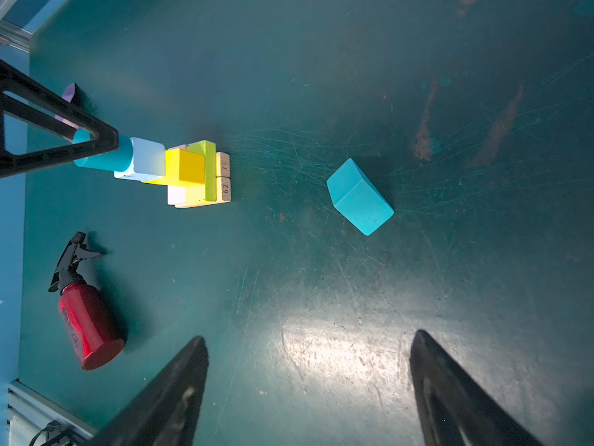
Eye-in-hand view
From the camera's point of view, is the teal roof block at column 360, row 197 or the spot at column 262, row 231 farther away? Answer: the spot at column 262, row 231
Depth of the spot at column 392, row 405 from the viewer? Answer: 20.1 cm
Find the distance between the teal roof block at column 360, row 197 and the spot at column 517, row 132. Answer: 10.9 cm
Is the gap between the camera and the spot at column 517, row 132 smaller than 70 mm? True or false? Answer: false
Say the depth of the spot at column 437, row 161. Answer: 18.2 cm
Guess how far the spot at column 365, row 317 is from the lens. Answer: 21.0 cm
